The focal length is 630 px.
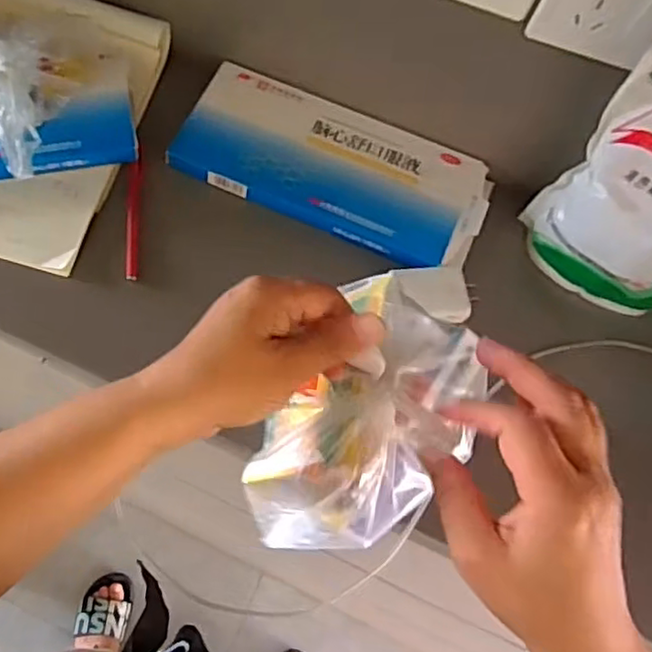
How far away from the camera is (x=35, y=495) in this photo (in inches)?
10.97

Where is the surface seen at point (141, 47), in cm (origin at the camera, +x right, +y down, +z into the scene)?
(-17.3, -25.7, 57.6)

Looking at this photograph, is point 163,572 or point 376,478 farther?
point 163,572

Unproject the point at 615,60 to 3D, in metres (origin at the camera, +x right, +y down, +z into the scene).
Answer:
(0.190, -0.180, 0.491)

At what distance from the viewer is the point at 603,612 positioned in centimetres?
30.8

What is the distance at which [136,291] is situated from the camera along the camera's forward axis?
517mm

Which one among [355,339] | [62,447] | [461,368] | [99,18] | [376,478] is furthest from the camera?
[99,18]

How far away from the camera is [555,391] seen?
1.061ft

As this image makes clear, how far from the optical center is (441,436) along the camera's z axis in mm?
333

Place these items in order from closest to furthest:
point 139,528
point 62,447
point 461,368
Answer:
point 62,447
point 461,368
point 139,528

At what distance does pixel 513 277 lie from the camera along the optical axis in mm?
620

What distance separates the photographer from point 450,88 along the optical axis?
2.420 ft

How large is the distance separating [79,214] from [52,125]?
0.262ft

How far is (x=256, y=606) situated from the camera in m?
1.25

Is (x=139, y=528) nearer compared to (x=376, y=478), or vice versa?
(x=376, y=478)

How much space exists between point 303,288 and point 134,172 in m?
0.31

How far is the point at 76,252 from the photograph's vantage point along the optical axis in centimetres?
50.9

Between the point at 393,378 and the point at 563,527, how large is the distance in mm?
112

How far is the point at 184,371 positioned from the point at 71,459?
0.224 ft

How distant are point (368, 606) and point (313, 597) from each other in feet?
0.36

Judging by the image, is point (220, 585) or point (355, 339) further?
point (220, 585)

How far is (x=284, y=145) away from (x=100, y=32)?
0.626ft

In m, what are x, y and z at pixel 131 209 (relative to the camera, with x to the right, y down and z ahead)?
(-0.173, -0.102, 0.540)
